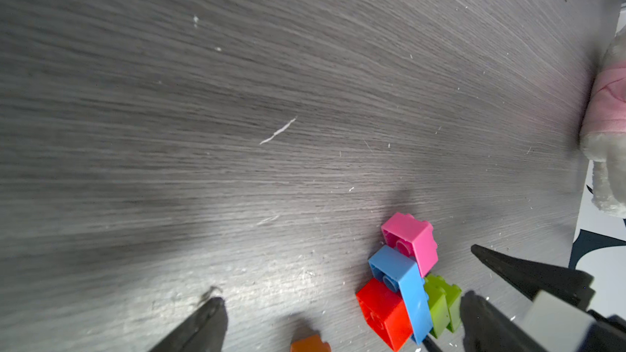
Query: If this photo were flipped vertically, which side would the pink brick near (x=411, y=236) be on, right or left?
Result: right
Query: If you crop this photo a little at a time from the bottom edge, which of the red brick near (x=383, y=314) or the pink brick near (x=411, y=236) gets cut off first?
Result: the red brick
